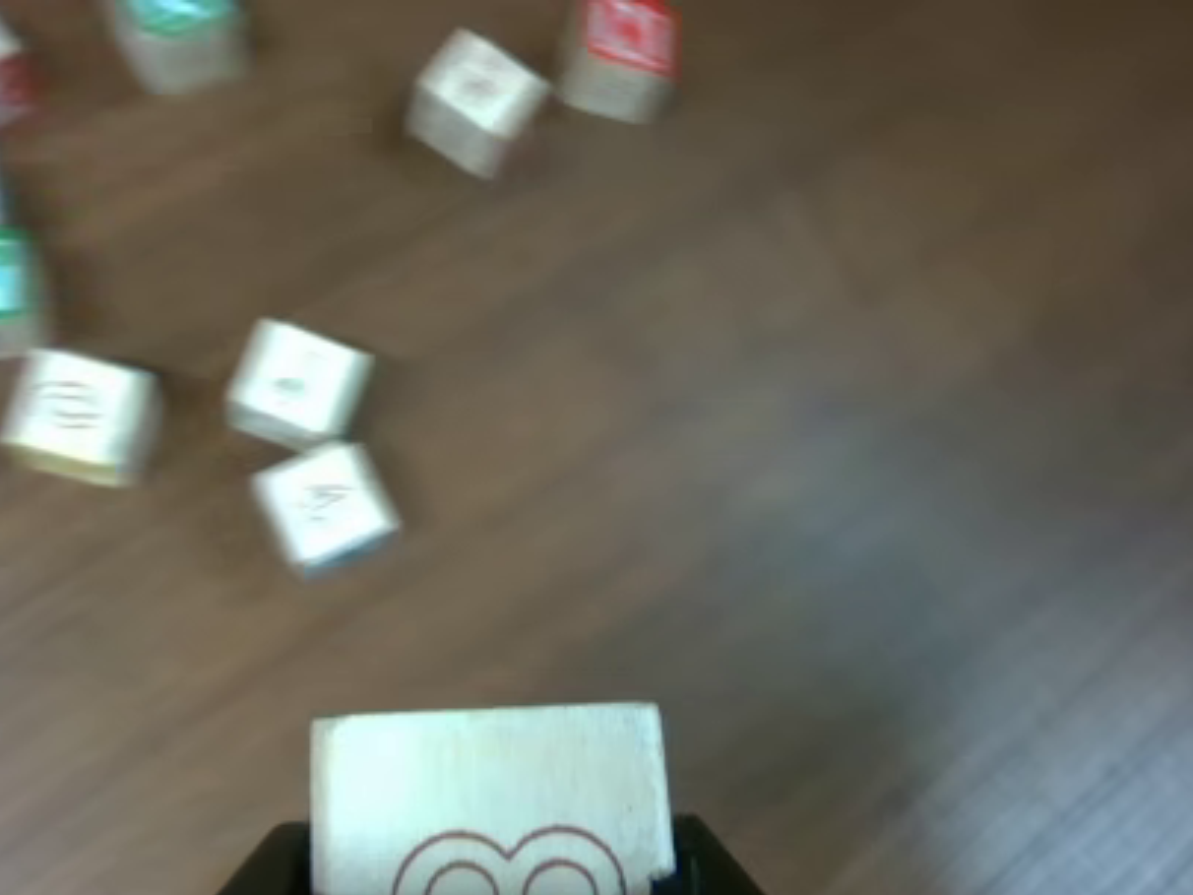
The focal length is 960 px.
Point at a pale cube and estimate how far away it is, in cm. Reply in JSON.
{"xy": [476, 93], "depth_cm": 32.7}
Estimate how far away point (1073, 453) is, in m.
0.39
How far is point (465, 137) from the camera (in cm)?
33.6
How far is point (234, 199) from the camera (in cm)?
33.2
